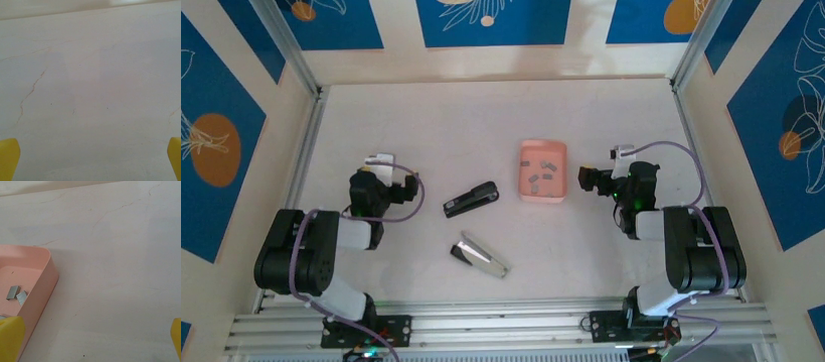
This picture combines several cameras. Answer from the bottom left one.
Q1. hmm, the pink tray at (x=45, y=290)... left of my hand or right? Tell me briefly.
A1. Left for the pink tray at (x=45, y=290).

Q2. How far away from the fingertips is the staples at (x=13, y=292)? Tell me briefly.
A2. My estimate: 0.159 metres.

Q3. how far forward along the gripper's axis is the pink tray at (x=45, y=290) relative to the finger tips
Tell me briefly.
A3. Looks like 0.079 metres.

